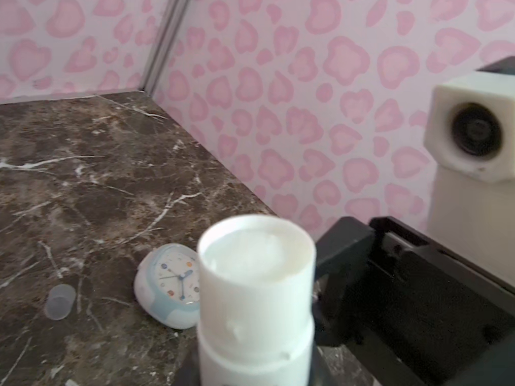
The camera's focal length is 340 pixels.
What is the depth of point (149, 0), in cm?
71.8
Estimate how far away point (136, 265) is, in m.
0.461
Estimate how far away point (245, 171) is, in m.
0.812
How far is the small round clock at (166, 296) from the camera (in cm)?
41.0
